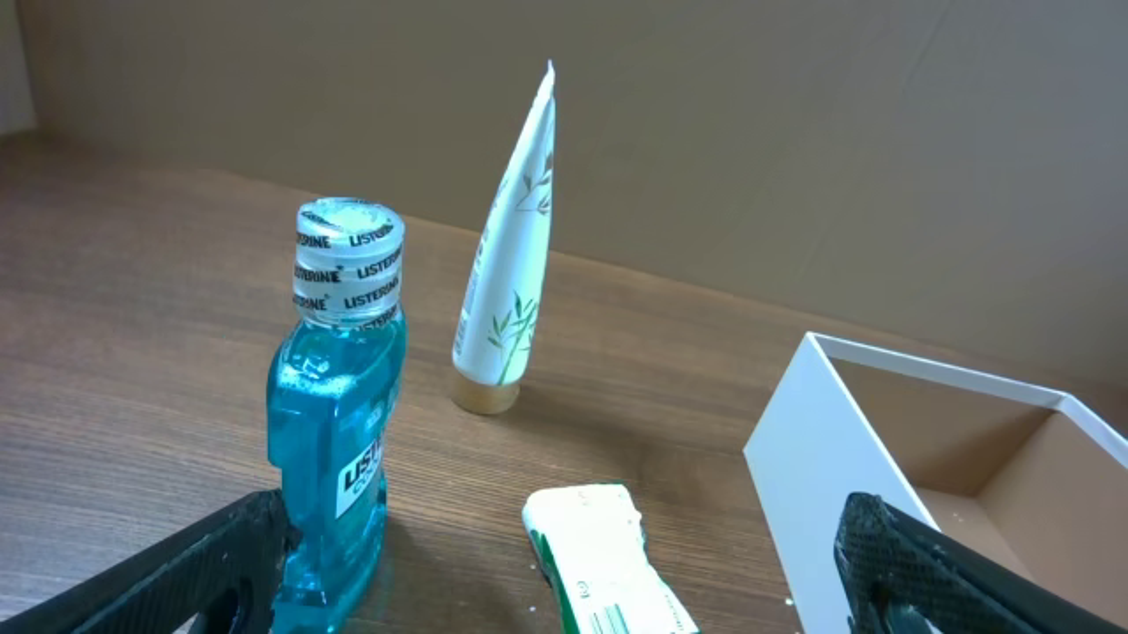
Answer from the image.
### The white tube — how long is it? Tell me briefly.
About 0.198 meters.

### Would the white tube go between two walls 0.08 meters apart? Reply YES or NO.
YES

